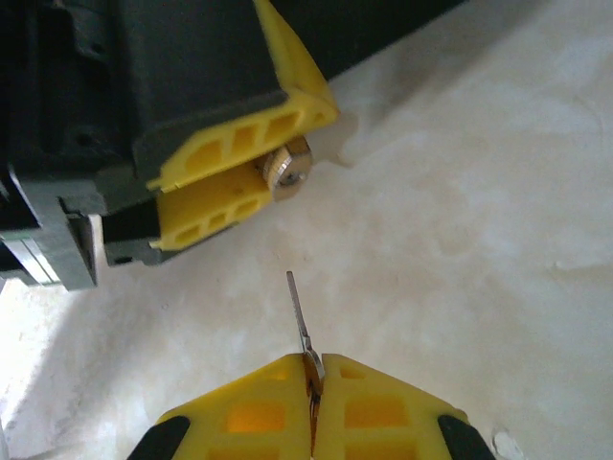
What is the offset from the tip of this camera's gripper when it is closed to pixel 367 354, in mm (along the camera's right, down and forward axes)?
(19, 4, 29)

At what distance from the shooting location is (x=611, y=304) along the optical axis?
85mm

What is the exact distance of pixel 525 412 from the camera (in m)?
0.090

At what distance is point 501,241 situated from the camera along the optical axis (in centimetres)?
10.5

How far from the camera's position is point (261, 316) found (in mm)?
160

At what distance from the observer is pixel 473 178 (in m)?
0.116

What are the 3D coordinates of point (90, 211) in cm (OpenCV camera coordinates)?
(-4.8, -0.5, 8.2)

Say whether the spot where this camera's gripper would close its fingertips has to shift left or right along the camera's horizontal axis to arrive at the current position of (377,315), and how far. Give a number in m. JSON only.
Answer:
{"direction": "right", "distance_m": 0.023}

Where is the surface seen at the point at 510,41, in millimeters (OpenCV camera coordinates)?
(67, -63, 122)

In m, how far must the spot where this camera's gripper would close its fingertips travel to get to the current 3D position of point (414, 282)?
0.046

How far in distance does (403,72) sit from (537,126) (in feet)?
0.195

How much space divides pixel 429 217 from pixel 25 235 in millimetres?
110

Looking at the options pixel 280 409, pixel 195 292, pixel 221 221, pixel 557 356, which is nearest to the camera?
pixel 280 409

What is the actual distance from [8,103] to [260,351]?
117 mm

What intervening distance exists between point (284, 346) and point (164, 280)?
0.111m

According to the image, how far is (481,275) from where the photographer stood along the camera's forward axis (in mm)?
106

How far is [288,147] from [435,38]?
78mm

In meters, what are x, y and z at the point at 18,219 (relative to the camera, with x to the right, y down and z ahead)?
(-0.061, -0.003, 0.079)

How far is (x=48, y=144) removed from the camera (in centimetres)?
7.0

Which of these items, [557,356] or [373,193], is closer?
[557,356]

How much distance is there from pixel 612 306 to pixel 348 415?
66 mm

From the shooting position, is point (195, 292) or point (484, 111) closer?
point (484, 111)

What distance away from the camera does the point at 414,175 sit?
131 mm

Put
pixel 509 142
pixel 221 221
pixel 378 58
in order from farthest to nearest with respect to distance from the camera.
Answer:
pixel 378 58, pixel 221 221, pixel 509 142

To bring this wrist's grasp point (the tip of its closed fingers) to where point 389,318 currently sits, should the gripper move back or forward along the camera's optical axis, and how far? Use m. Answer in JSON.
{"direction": "forward", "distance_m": 0.027}

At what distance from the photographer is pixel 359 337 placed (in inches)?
4.95

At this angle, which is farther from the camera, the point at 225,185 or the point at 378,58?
the point at 378,58
